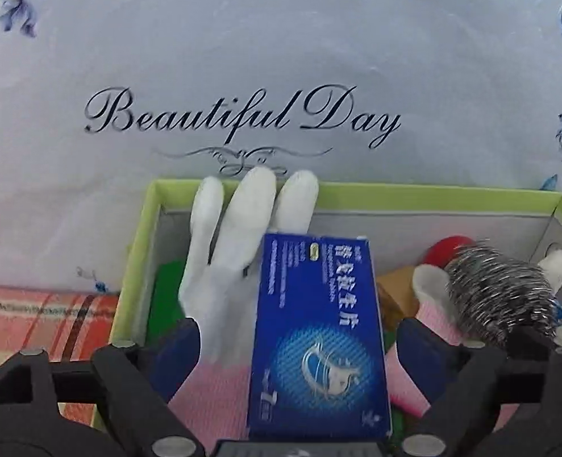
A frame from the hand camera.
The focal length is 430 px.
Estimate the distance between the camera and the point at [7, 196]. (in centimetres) 23.0 cm
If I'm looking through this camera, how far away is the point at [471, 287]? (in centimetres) 18.2 cm
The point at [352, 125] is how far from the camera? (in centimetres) 22.4 cm
